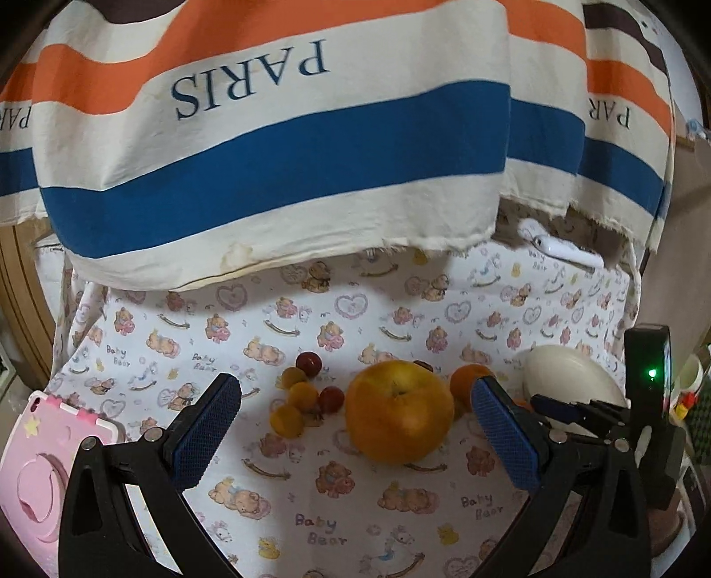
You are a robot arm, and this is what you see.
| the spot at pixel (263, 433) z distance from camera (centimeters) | 21.0 |
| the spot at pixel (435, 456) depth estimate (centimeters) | 20.5 |
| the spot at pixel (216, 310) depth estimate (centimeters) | 27.8 |
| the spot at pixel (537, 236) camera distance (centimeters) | 31.1 |
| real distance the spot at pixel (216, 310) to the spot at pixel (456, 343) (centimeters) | 29.5 |
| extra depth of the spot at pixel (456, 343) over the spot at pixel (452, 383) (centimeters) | 7.3 |
